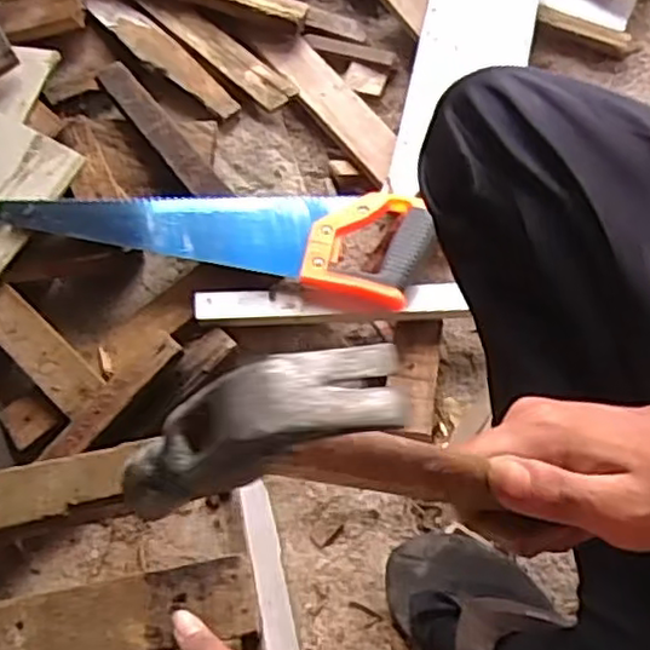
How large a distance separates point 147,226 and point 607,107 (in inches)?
16.73

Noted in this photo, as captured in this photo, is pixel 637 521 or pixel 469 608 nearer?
pixel 637 521

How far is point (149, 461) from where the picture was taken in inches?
9.66

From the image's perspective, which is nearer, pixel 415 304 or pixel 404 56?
pixel 415 304

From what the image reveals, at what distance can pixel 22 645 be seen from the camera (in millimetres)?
477

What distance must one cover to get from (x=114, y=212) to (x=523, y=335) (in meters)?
0.410

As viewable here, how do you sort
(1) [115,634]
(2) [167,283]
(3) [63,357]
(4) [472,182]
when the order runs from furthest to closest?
1. (2) [167,283]
2. (3) [63,357]
3. (4) [472,182]
4. (1) [115,634]

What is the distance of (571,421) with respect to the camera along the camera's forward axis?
0.340m

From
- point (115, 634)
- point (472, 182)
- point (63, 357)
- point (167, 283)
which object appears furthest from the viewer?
point (167, 283)

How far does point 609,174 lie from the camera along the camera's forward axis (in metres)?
0.474

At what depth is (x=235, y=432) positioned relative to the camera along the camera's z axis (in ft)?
0.704

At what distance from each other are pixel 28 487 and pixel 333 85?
1.832 feet

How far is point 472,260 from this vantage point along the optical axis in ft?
1.783

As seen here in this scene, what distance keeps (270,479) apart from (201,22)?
537 mm

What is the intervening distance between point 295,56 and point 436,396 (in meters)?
0.430

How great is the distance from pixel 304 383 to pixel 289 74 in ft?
2.372

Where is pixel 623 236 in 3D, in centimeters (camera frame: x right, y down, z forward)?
(17.3, -5.2, 45.8)

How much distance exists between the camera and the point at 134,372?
2.253ft

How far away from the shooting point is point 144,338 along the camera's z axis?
0.715 metres

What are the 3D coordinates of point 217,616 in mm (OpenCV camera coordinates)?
(-66, 176, 476)

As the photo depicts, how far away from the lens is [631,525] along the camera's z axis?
1.050 feet

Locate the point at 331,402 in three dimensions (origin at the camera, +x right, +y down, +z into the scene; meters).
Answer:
(0.001, 0.021, 0.215)

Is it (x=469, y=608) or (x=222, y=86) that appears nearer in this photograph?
(x=469, y=608)
